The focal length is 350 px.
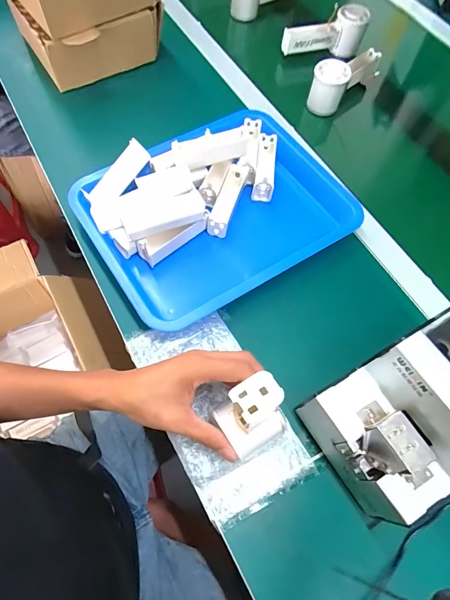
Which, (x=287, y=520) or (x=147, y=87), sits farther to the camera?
(x=147, y=87)

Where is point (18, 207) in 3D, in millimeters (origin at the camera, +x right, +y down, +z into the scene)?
(-788, -349, 1297)

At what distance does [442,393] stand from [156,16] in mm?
715

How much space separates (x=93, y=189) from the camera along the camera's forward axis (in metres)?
0.458

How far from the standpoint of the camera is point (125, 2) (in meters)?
0.585

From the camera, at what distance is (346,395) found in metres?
0.320

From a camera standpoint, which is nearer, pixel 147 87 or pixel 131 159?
pixel 131 159

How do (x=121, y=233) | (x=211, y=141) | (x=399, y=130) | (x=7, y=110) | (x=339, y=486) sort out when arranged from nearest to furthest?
(x=339, y=486), (x=121, y=233), (x=211, y=141), (x=7, y=110), (x=399, y=130)

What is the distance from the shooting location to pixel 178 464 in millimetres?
980

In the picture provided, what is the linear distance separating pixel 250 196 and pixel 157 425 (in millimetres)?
353

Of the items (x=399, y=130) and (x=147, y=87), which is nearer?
(x=147, y=87)

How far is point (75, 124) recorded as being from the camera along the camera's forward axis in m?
0.684

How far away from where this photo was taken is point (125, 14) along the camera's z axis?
59.3 centimetres

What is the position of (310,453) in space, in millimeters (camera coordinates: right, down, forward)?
(91, 167, 367)

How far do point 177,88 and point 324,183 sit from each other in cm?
40.1

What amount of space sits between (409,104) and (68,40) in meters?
0.918

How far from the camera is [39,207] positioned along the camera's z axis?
1288 mm

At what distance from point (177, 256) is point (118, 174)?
0.133 metres

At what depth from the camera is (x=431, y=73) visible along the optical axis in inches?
39.30

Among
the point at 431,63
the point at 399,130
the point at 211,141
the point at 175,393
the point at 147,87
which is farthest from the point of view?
the point at 399,130

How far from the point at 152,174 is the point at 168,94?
315 millimetres

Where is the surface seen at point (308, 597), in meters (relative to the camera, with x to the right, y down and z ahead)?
(0.079, 0.284, 0.312)

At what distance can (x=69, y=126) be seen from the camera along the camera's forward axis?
0.689 meters
